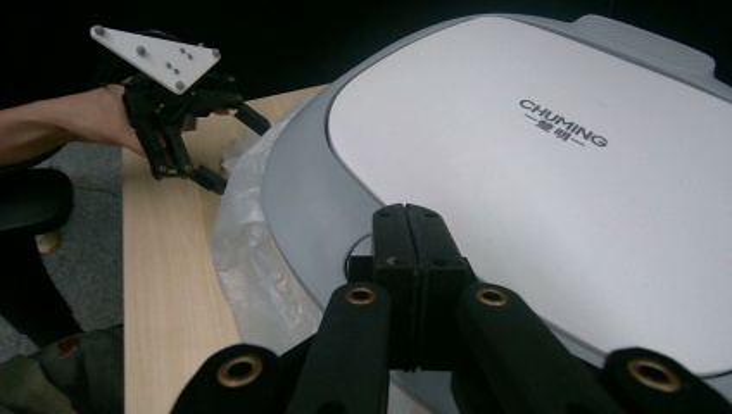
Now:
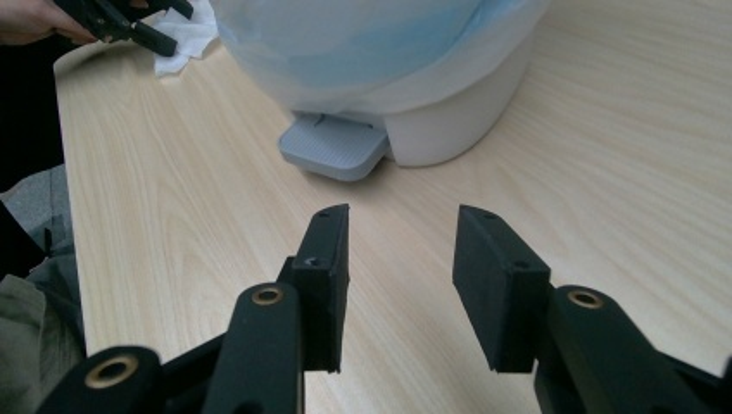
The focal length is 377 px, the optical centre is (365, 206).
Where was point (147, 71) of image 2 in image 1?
[211, 197]
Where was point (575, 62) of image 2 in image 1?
hidden
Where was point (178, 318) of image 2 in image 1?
out of view
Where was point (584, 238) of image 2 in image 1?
out of view
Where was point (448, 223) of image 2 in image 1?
out of view
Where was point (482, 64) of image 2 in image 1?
out of view
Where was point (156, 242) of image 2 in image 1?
out of view
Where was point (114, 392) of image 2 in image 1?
on the gripper
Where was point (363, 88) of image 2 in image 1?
out of view
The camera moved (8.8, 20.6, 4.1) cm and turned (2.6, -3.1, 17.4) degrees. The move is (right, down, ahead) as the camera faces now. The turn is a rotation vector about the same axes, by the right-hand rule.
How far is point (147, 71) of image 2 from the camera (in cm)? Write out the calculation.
Same point in image 1: (211, 197)
Lens distortion: small
With the camera's turn undone = (211, 197) rotated by (-2.6, 3.1, -17.4) degrees = (240, 256)
Parallax in y = 256 - 71 = 185 px
Pixels from centre = 256 - 206 = 50 px
Depth = (focal length * move down - pixels from centre * move ahead) / parallax = (377 * 20.6 - 50 * 4.1) / 185 = (7766.2 - 205) / 185 = 7561.2 / 185 = 40.9 cm
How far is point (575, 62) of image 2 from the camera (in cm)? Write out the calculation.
Same point in image 1: hidden, so can't triangulate
Estimated depth ~ 27.1 cm
